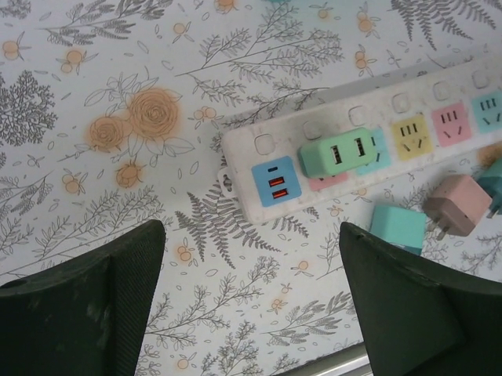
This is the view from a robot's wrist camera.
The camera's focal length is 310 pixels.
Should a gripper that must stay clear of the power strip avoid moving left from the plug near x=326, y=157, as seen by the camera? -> no
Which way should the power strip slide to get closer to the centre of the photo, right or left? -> left
